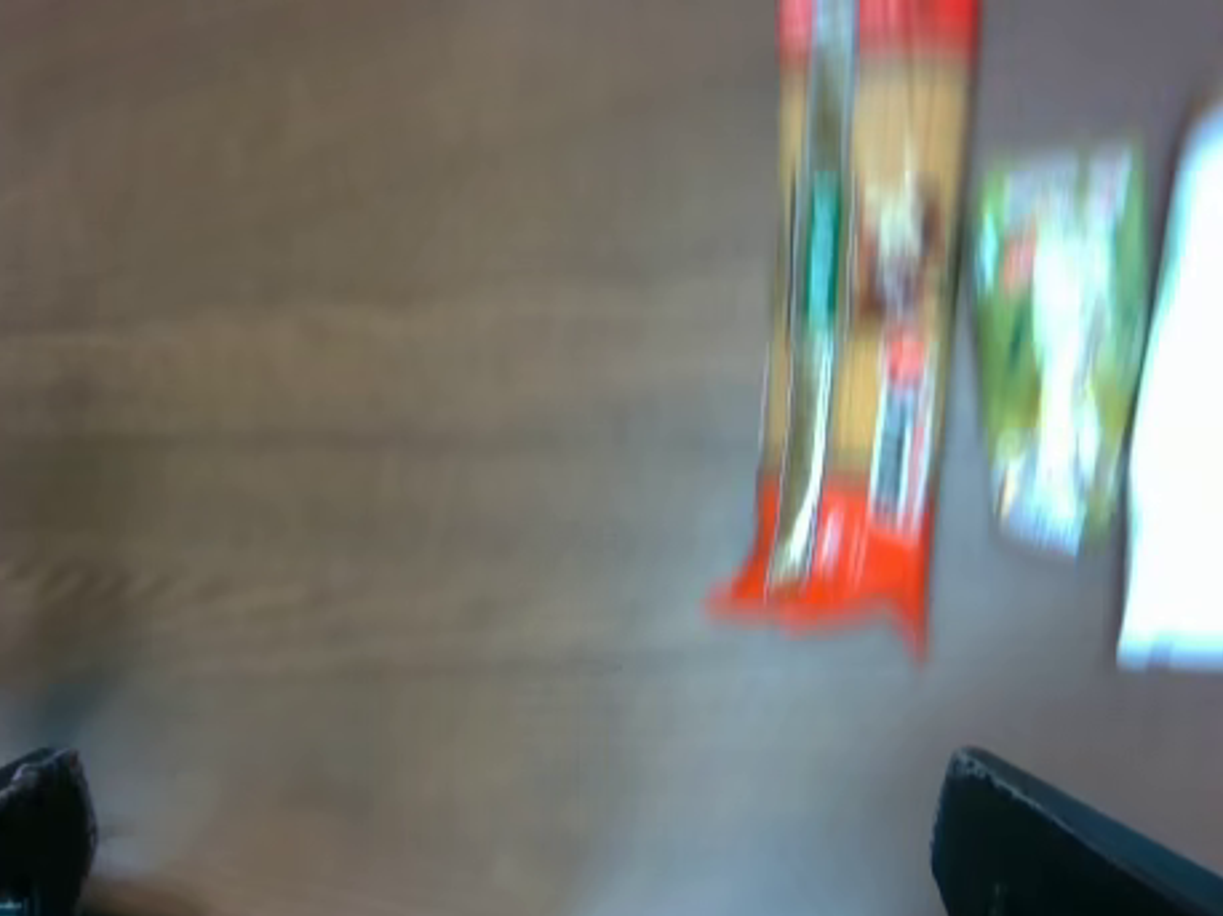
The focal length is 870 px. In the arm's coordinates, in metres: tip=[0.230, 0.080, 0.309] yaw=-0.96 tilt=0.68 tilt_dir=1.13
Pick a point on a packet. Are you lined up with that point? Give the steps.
Packet: pixel (877, 54)
Where the gripper would land if lowered straight down: (778, 654)
Offset right in the image ≈ 0.055 m
Offset up in the image ≈ 0.256 m
Image right, in the arm's axes = (cos(yaw), sin(yaw)) = (cos(-0.96), sin(-0.96)) = (0.574, -0.819)
Image up, in the arm's axes = (-sin(yaw), cos(yaw)) = (0.819, 0.574)
Move = offset right × image right + offset up × image up = 0.055 × (0.574, -0.819) + 0.256 × (0.819, 0.574) = (0.241, 0.102) m
New position = tip + move = (0.230, 0.080) + (0.241, 0.102) = (0.471, 0.182) m
Length of the move = √(0.241² + 0.102²) = 0.262 m
Lined up (within 0.02 m)? 0.262 ≥ 0.02, so no
